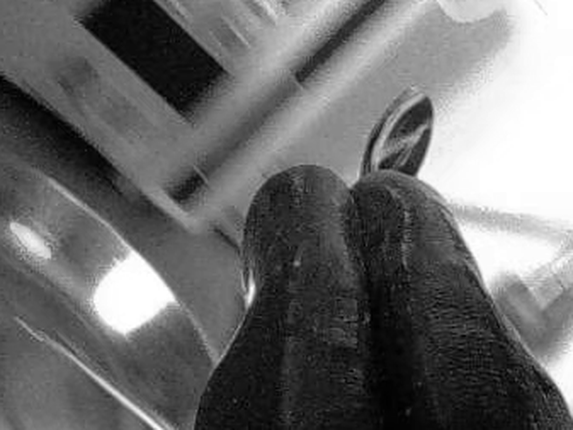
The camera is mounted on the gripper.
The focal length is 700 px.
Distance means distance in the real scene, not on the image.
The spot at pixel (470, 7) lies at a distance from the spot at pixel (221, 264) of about 262 mm.
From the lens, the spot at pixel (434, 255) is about 74 mm away.
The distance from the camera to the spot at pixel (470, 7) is 496 mm.
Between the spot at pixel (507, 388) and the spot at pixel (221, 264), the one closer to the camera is the spot at pixel (507, 388).
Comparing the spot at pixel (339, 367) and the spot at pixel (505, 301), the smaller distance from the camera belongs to the spot at pixel (339, 367).
